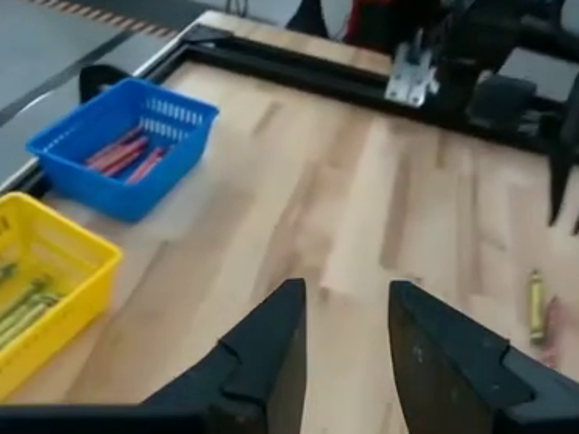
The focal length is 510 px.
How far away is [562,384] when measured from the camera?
0.063 m

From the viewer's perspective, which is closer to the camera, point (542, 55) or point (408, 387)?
point (408, 387)

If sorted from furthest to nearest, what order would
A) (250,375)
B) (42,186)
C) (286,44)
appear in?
1. (286,44)
2. (42,186)
3. (250,375)

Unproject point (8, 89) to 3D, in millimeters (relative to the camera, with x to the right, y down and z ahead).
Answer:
(-1153, -523, 2096)

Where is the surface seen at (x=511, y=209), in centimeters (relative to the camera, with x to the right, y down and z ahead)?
(24.9, -0.8, 55.8)

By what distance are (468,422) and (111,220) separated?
439 millimetres

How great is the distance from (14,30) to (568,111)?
2.771 meters

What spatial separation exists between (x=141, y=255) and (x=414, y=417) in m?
0.382

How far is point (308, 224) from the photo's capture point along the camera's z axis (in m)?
0.497

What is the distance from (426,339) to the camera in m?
0.081

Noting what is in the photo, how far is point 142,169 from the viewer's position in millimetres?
506

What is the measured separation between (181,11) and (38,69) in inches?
37.60

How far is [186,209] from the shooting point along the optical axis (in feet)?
1.604

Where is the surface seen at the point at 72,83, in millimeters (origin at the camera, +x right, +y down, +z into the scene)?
(-934, -576, 2198)

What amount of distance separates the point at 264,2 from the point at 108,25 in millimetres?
962

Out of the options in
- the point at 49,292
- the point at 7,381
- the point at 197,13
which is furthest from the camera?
the point at 197,13

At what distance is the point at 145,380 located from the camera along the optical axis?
35.7 centimetres

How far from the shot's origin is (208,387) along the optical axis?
0.062 metres

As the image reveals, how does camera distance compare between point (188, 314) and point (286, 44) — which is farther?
point (286, 44)

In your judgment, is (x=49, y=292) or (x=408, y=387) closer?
(x=408, y=387)

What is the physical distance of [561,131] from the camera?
0.343 meters

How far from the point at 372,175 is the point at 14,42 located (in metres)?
2.414

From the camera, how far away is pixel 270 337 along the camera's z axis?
7.7 cm
